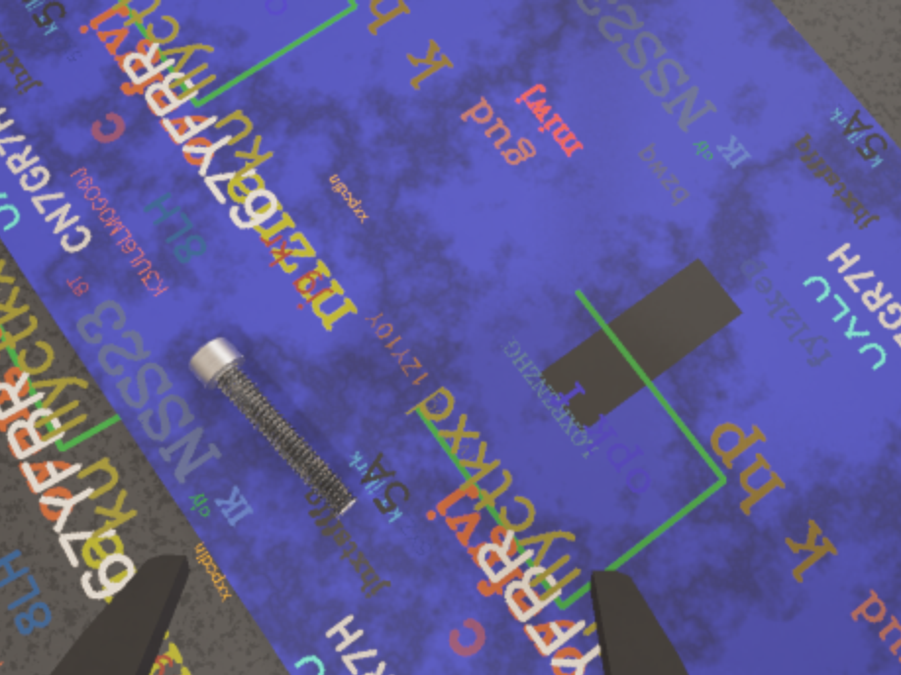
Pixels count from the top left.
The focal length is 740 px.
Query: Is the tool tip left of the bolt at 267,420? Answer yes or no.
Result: No.
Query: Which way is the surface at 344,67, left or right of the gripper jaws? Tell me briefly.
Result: My answer: left.
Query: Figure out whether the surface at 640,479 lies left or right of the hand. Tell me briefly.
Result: The answer is right.
